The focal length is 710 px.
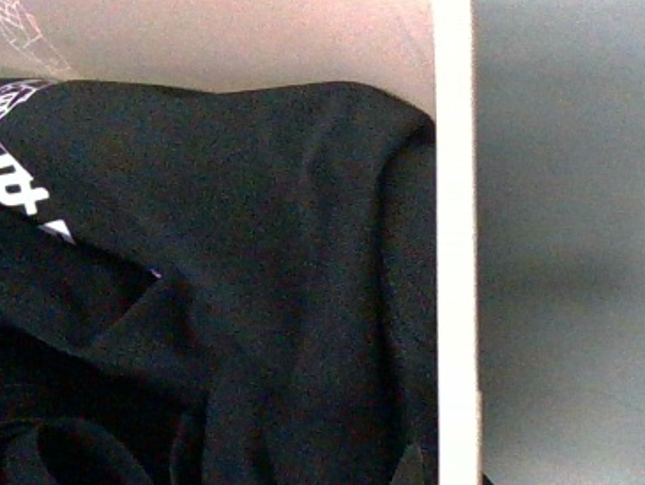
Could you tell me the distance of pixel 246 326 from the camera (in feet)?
0.678

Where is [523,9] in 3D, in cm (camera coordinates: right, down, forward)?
(9.9, -11.3, 34.9)

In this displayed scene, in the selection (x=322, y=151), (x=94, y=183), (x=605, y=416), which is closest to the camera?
(x=322, y=151)

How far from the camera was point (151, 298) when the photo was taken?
231 mm

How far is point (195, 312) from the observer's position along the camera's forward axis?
229mm

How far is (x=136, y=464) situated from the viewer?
0.746ft

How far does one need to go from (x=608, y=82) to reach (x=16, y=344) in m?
0.284

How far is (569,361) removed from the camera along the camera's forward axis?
1.060 feet

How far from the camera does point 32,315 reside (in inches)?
9.63

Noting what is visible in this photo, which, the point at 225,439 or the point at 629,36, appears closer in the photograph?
the point at 225,439

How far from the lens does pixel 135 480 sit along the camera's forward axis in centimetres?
22.7

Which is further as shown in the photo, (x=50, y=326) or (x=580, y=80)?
(x=580, y=80)

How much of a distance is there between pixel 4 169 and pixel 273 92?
4.27 inches

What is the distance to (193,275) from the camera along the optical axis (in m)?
0.219

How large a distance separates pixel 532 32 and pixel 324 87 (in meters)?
0.188

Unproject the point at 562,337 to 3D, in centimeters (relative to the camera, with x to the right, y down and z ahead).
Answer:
(11.4, 4.5, 32.5)

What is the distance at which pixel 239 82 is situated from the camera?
0.757 feet

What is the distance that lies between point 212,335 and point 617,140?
22.0cm

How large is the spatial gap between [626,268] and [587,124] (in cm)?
7.1

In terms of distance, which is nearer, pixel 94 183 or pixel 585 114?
pixel 94 183

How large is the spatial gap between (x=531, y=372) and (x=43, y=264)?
0.217 metres

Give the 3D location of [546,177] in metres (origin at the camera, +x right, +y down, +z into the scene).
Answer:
(0.108, -0.031, 0.336)

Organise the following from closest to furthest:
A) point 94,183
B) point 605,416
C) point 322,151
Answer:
point 322,151 < point 94,183 < point 605,416
